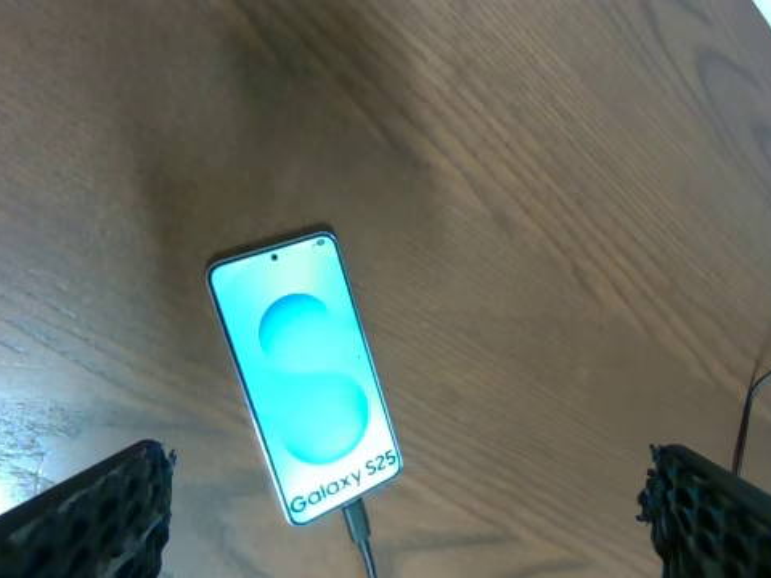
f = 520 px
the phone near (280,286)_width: 0.069 meters
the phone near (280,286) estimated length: 0.145 meters
